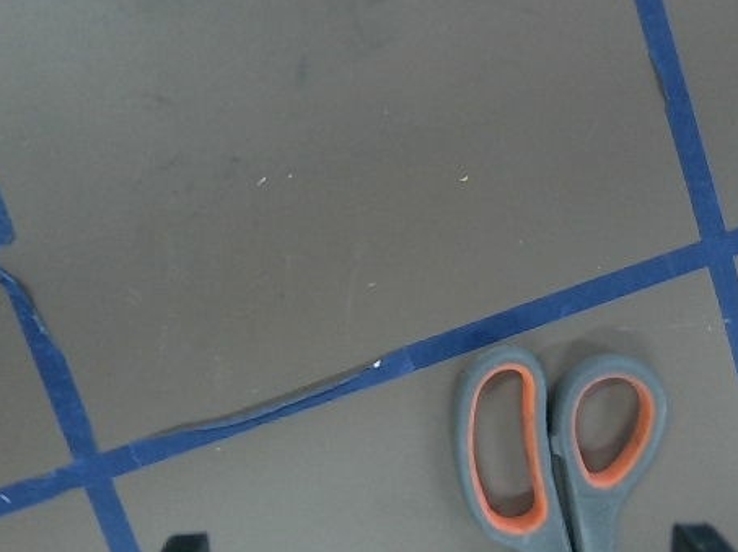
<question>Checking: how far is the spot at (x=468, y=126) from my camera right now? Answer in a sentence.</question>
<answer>Measured from the camera, the spot at (x=468, y=126) is 26.6 centimeters away.</answer>
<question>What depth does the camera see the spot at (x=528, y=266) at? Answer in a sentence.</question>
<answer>Seen from the camera, the spot at (x=528, y=266) lies at a depth of 27.3 centimeters.</answer>
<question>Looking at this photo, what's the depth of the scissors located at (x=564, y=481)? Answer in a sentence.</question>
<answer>The image puts the scissors located at (x=564, y=481) at a depth of 27.8 centimeters.</answer>
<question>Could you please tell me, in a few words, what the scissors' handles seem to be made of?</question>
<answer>Plastic, perhaps with rubbery inserts</answer>
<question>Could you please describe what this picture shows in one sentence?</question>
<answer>A pair of scissors with grey and orange handles lies on a grey-brown surface marked with crossing lines of blue tape, with the dark tips of a gripper just visible at the bottom edge.</answer>
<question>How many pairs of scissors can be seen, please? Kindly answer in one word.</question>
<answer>One</answer>
